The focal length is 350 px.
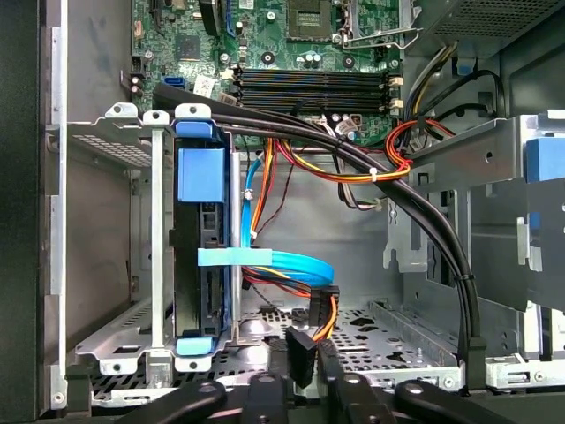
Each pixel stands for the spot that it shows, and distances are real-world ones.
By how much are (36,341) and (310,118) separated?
25.2cm

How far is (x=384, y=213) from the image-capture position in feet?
1.118

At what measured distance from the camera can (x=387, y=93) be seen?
31.0 cm

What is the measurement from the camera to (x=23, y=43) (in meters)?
0.149

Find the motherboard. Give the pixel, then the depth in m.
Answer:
[265, 34], 0.316 m

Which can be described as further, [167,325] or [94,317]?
[94,317]

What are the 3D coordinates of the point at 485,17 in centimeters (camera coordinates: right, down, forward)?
(16.1, -15.8, 27.5)

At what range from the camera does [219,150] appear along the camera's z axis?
173 mm

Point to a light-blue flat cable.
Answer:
[283,261]

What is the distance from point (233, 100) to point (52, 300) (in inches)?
6.57

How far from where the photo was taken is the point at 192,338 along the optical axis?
0.168 metres

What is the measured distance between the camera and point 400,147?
311 mm

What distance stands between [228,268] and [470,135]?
167mm

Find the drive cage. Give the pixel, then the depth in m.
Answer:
(116, 132), 0.189 m

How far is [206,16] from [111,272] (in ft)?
0.677

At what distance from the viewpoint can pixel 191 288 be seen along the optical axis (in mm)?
174

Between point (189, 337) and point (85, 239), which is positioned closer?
point (189, 337)

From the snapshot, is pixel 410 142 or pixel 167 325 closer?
pixel 167 325

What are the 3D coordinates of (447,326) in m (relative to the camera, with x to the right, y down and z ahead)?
(0.119, 0.080, 0.251)

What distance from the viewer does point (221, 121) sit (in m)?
0.241

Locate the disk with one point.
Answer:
(189, 266)
